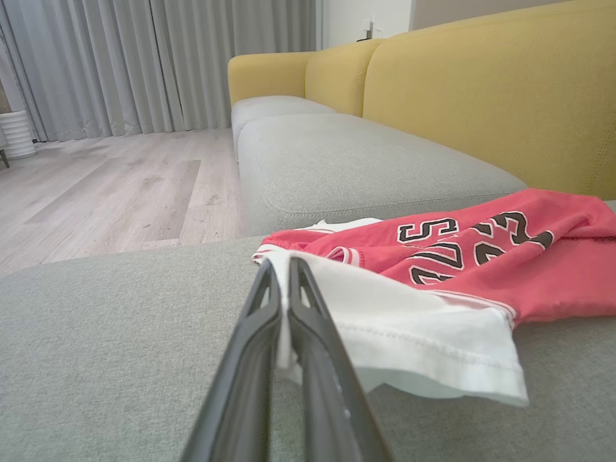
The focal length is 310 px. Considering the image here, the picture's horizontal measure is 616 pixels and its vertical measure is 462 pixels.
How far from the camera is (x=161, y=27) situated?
2.870m

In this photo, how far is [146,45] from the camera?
9.494 ft

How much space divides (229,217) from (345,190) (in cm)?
82.4

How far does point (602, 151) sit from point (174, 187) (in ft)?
5.383

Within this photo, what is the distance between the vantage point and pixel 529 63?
2.250 feet

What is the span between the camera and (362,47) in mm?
1548

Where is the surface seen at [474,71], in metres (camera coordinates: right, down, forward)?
(0.426, -0.409, 0.837)

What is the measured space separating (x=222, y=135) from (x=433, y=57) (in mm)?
2342

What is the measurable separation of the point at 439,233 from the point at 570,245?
0.411 feet

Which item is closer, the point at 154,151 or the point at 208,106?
the point at 154,151

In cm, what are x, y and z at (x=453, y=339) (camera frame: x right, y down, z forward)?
(5.7, 4.2, 12.4)

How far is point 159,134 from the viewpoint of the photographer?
313.3 cm

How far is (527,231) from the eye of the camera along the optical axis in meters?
0.324

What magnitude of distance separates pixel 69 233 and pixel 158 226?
35.9cm

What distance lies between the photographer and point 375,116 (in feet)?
4.664

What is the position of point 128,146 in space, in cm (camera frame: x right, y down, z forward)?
(-158.1, -74.6, 265.3)

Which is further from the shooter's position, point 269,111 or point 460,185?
point 269,111

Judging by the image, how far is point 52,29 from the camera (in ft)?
8.661

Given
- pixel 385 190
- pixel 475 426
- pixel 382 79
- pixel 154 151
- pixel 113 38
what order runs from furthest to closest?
pixel 113 38, pixel 154 151, pixel 382 79, pixel 385 190, pixel 475 426

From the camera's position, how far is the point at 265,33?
3125 mm

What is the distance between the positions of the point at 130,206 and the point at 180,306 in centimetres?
139.5

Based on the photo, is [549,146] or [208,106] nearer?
[549,146]

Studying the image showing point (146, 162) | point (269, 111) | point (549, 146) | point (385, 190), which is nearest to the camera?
point (385, 190)
